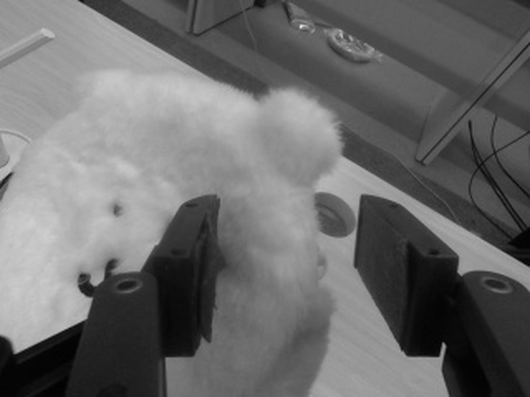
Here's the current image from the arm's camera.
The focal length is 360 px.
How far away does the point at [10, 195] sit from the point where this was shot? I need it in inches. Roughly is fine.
6 inches from the camera.
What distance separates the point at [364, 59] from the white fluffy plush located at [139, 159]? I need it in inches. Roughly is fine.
85 inches
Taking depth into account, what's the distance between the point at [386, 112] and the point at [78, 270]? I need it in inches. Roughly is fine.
72 inches
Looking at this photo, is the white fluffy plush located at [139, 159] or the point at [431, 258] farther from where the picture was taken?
It would be the white fluffy plush located at [139, 159].
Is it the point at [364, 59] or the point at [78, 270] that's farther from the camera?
the point at [364, 59]
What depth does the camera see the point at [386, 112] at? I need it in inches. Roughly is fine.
That's 69 inches.
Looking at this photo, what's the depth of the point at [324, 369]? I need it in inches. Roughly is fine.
It's roughly 9 inches from the lens.
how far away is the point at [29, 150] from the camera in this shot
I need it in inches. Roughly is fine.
Looks like 6 inches.
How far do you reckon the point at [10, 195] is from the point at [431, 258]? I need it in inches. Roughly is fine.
roughly 6 inches
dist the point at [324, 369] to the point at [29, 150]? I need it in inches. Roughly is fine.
The distance is about 8 inches.
